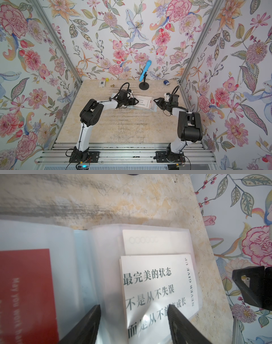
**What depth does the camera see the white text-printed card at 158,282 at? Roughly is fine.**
Approximately 120 mm

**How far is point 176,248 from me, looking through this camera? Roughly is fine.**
Approximately 158 mm

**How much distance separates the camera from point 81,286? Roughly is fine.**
Approximately 97 mm

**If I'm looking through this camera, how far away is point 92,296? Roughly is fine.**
Approximately 100 mm

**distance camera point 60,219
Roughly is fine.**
Approximately 94 mm

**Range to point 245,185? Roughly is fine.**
Approximately 362 mm

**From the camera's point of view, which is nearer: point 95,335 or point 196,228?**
Point 95,335

